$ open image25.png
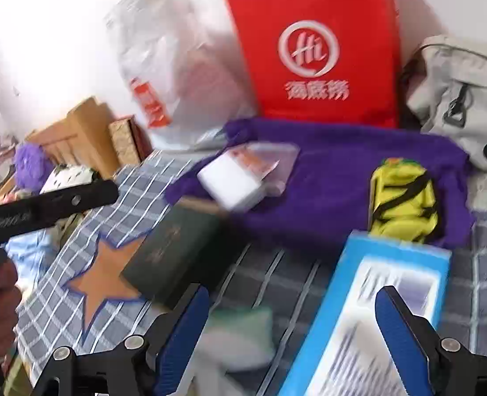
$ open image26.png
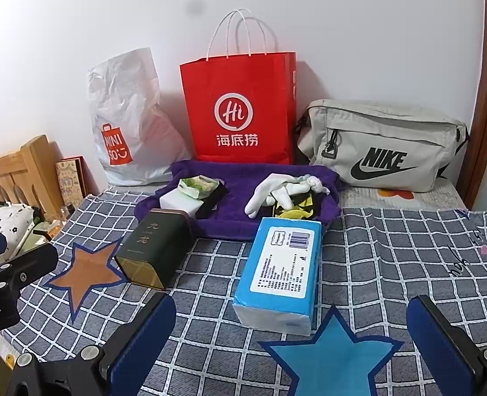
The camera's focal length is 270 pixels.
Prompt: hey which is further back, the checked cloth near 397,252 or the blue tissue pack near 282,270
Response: checked cloth

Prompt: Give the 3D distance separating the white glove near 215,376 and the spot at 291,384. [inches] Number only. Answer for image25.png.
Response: 2.9

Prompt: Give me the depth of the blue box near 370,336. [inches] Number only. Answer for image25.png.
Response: 5.8

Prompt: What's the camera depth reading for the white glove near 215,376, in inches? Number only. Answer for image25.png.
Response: 7.4

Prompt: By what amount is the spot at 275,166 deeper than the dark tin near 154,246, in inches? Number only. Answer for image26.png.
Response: 8.4

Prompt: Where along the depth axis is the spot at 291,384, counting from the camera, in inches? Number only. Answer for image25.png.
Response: 5.7

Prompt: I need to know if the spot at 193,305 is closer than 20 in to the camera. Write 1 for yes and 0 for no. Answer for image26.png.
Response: 1

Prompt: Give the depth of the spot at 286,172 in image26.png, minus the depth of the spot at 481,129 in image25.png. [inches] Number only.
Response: 13.6

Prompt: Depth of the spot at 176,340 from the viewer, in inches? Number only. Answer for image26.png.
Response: 12.3

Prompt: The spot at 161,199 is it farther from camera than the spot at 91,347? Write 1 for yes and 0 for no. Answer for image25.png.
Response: 1

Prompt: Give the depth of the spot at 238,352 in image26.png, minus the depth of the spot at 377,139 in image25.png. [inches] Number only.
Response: -2.3

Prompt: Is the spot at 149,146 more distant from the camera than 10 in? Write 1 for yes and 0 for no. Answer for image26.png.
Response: 1

